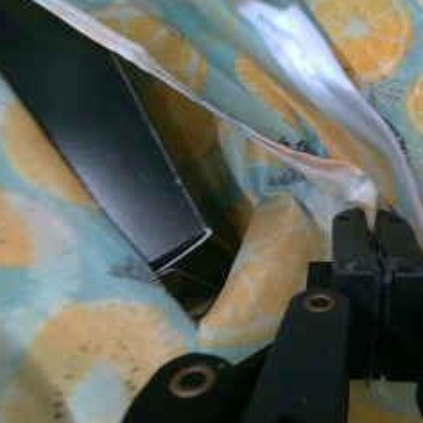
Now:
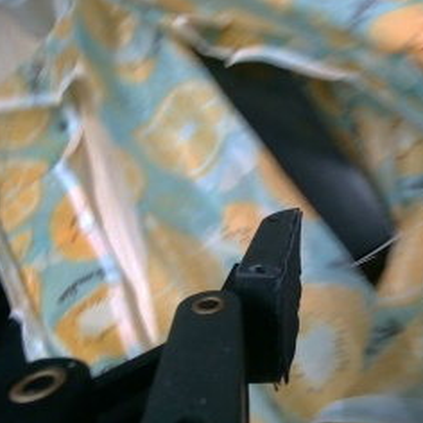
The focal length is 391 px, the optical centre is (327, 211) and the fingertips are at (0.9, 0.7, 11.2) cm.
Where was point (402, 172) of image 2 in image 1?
[255, 160]
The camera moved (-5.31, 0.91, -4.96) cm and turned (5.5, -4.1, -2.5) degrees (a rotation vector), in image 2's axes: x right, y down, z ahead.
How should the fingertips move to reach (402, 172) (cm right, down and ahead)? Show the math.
Match in image 1: (255, 160)
Lens distortion: small
Without the rotation = (255, 160) rotated by (-5.5, 4.1, 2.5) degrees = (286, 196)
Parallax in x = 286 - 402 = -116 px
Pixels from centre = 286 - 327 = -41 px
Depth = (focal length * move right - pixels from centre * move ahead) / parallax = (391 * (-5.31) - (-41) * (-4.96)) / (-116) = (-2076.21 - 203.36) / (-116) = -2279.57 / (-116) = 19.7 cm
Right of the camera = (x - centre x) * depth / focal length = (402 - 327) * 19.7 / 391 = 3.8 cm
Down from the camera = (y - centre y) * depth / focal length = (172 - 211) * 19.7 / 391 = -2.0 cm
From the fingertips = (right, down, depth) - fingertips = (3.8, -2.0, 19.7) - (0.9, 0.7, 11.2) = (2.9, -2.7, 8.5) cm
Is that point where the fingertips would close? no
